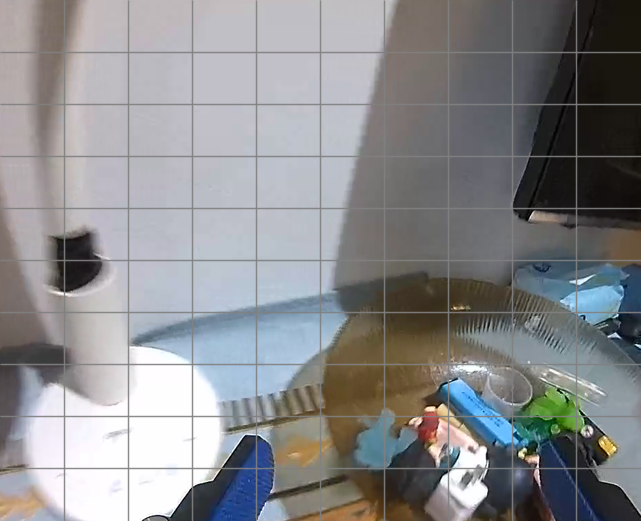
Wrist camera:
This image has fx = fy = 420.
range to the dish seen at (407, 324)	328 millimeters
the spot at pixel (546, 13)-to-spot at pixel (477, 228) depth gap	116 millimeters
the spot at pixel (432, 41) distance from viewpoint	292 millimeters
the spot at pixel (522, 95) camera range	339 millimeters
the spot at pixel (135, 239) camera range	304 millimeters
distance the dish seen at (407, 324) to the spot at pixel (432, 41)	229 millimeters
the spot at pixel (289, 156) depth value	313 millimeters
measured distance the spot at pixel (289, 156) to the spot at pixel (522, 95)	220 millimeters
